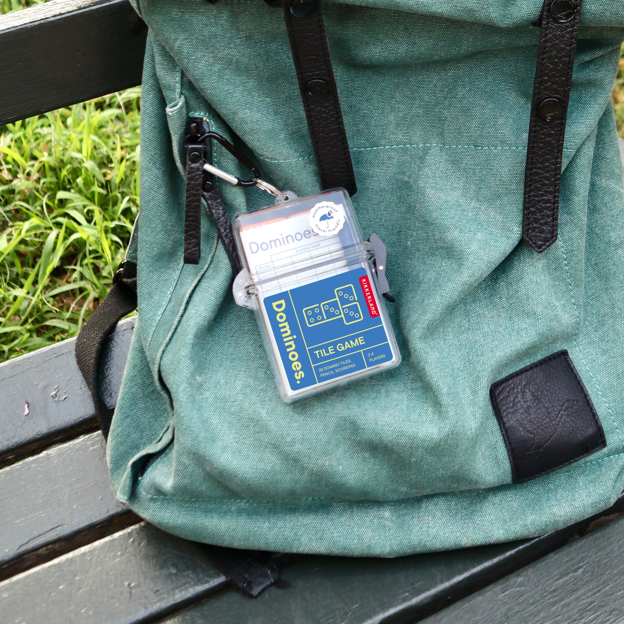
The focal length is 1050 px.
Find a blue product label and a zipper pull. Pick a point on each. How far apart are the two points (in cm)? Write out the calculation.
Blue product label: at (327, 328), depth: about 59.0 cm
Zipper pull: at (193, 190), depth: about 58.1 cm
Difference in the image plane: about 10.7 cm
Depth difference = 59.0 - 58.1 = 0.9 cm
Total distance = sqrt(difference in the image plane^2 + depth difference^2) = sqrt(10.7^2 + 0.9^2) = 10.7 cm
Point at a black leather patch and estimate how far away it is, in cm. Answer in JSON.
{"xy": [546, 416], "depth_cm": 61.7}
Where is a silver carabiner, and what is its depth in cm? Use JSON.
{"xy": [244, 162], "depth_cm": 59.1}
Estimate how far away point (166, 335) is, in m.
0.600
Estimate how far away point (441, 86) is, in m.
0.585
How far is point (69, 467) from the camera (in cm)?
65.0
